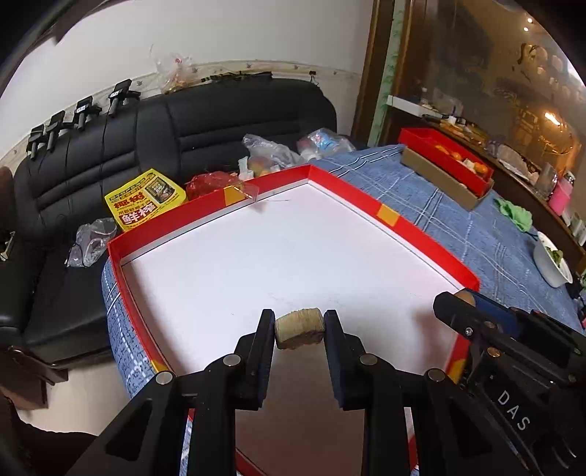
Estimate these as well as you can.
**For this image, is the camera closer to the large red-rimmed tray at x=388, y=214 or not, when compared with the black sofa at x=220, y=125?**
yep

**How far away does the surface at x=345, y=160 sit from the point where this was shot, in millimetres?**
383 millimetres

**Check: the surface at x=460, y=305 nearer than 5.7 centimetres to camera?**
nope

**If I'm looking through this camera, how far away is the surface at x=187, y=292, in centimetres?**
15.6 centimetres

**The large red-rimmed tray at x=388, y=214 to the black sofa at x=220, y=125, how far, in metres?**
0.931 metres

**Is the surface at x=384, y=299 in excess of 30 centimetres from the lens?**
nope

